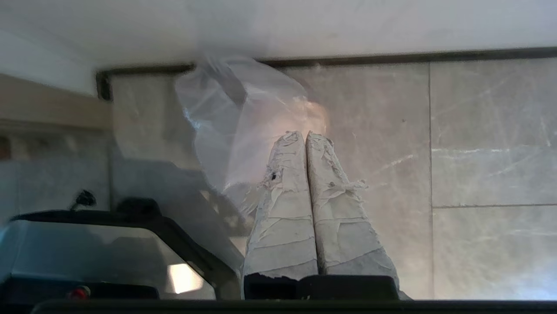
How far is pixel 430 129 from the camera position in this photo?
70.6 cm

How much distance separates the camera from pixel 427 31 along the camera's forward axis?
0.54m

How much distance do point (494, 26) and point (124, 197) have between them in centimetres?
91.9

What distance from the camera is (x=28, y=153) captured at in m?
0.74

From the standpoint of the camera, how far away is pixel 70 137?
73.4cm

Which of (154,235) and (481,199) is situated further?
(481,199)

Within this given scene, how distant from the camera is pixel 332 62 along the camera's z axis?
70.9 centimetres

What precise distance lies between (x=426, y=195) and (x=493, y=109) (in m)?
0.28

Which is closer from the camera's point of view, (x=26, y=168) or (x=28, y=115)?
(x=28, y=115)

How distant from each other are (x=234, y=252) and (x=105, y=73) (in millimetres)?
563

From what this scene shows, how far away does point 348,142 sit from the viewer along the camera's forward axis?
715 millimetres

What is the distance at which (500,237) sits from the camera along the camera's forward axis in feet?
2.34

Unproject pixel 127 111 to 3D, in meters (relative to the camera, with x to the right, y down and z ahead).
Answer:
(-0.394, -0.126, 0.731)

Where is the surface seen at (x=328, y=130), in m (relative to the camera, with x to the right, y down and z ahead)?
(0.127, -0.076, 0.717)

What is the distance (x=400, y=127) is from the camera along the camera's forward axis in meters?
0.71

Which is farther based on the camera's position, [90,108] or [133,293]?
[90,108]

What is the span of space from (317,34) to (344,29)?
0.176ft

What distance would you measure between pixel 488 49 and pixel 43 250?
1014 millimetres

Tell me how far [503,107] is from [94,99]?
101.0cm

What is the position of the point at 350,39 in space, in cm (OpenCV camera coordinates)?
(15.0, -24.8, 57.6)

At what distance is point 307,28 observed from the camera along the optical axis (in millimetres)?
515
